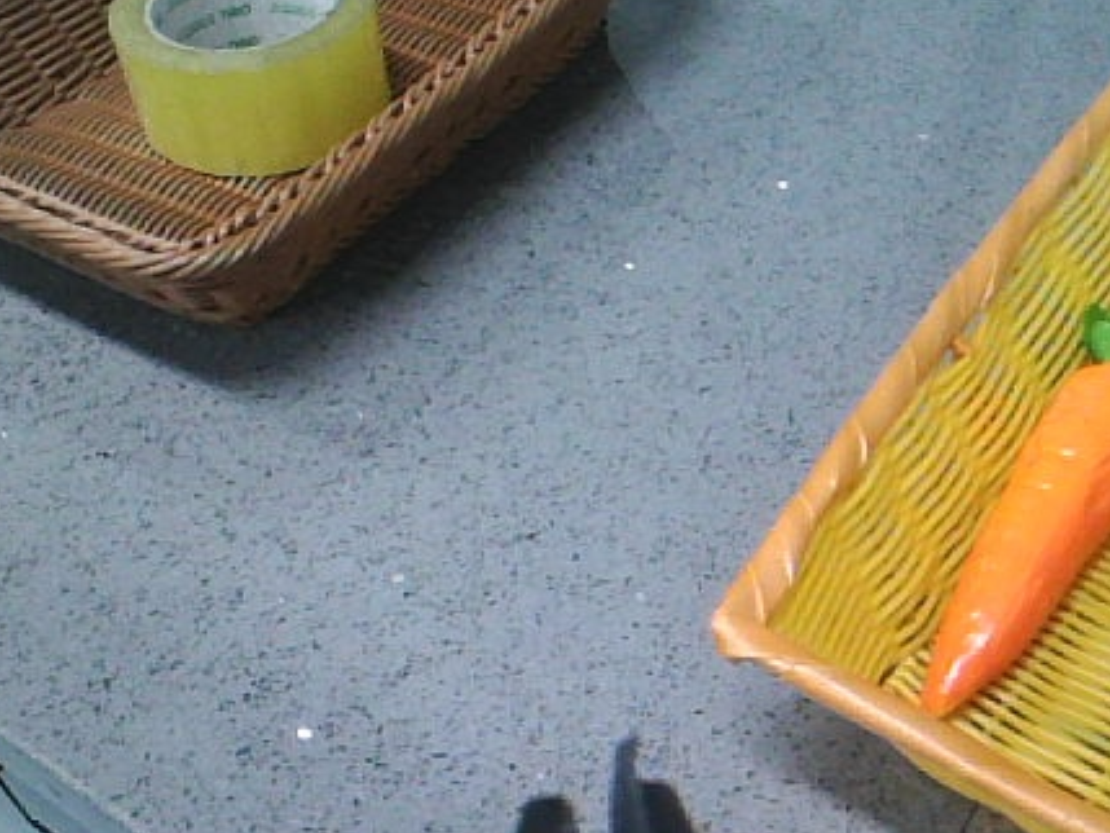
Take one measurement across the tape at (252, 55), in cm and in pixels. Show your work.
True span ~ 10.3 cm
Opposite edges: (128, 79), (378, 39)
Span in pixels = sqrt((378 - 128)**2 + (79 - 39)**2) = 253 px
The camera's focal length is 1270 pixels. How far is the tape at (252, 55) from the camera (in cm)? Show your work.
Depth = focal length * true span / span in pixels = 1270 * 10.3 / 253 = 51.7 cm
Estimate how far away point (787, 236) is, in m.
0.526
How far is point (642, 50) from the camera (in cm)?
62.0
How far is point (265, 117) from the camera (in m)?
0.519
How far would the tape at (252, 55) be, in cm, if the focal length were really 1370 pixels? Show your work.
Depth = focal length * true span / span in pixels = 1370 * 10.3 / 253 = 55.8 cm
